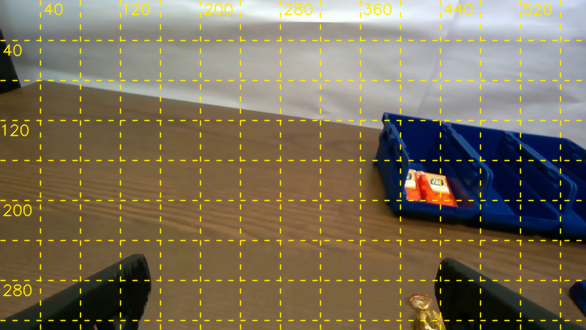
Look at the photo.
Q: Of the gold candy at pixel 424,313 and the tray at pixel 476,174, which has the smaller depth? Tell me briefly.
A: That would be the gold candy.
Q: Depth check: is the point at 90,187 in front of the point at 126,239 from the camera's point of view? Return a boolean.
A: false
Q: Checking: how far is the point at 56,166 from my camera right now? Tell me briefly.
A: It's 38.3 centimeters away.
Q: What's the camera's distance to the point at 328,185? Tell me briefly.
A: About 42.2 centimeters from the camera.
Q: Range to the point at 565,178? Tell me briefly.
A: About 34.6 centimeters.
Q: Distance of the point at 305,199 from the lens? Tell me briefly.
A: Somewhere near 38.9 centimeters.
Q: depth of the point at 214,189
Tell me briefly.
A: Its depth is about 38.3 centimeters.
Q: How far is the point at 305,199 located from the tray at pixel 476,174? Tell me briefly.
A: It's about 21.1 centimeters.
